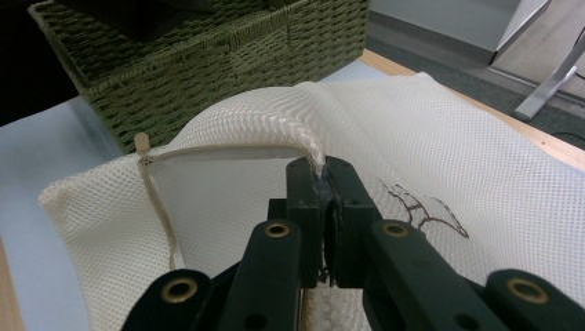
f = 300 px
### Can you tell how far the surface at (x=240, y=202) is from the camera? Give it in cm. Format: JSON
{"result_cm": 25.4}

### nearer the camera? the surface at (x=409, y=18) or the surface at (x=80, y=108)
Format: JSON
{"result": "surface at (x=80, y=108)"}

### Does the surface at (x=494, y=156) appear deeper in the image than the surface at (x=359, y=54)? Format: JSON
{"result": false}

### Which has the larger distance to the camera, the surface at (x=548, y=69) or the surface at (x=166, y=64)? Format: JSON
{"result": "surface at (x=548, y=69)"}

